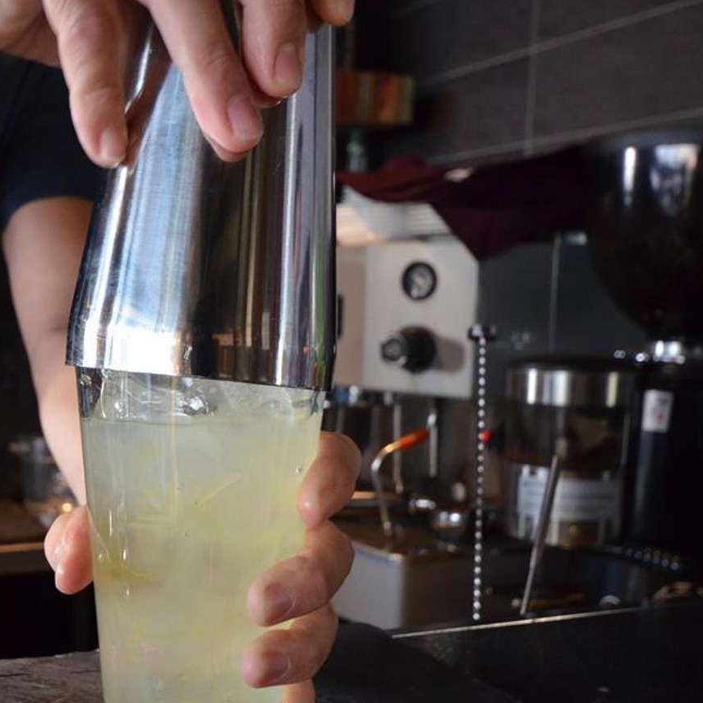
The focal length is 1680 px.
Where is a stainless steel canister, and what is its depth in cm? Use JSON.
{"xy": [581, 439], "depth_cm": 131.5}
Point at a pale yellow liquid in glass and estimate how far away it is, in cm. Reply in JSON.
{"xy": [188, 560], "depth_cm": 60.4}
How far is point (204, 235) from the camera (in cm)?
57.7
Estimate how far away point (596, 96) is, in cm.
171.9
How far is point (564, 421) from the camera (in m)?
1.318
